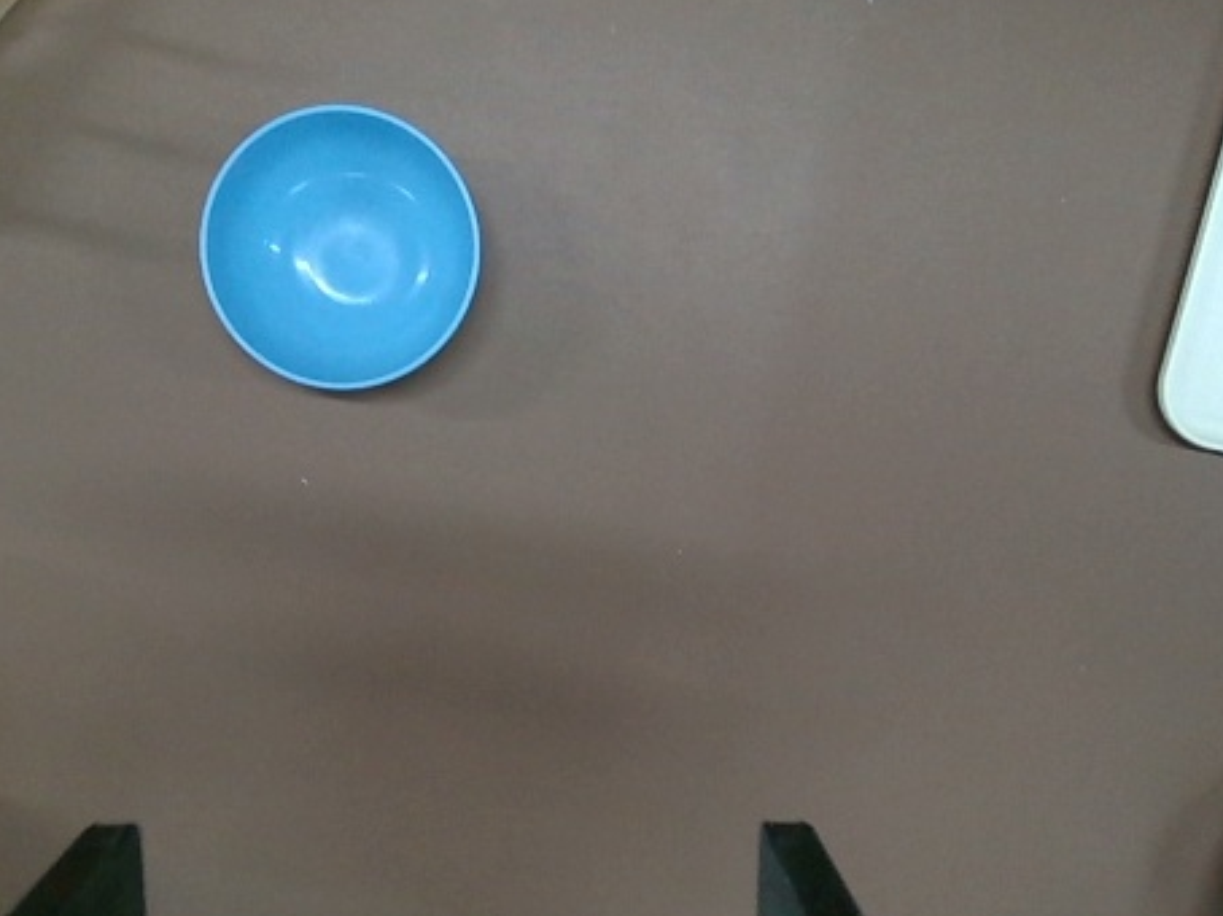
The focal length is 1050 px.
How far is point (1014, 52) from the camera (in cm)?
53.4
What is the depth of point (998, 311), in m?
0.55
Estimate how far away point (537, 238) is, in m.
0.55
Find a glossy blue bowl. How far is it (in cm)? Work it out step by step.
Position in the image: (340, 238)
Edges: (339, 106), (339, 389)
Apparent size = 389 - 106 = 283 px
Real size ≈ 13.8 cm
Depth = focal length * real size / apparent size = 1050 * 13.8 / 283 = 51.2 cm
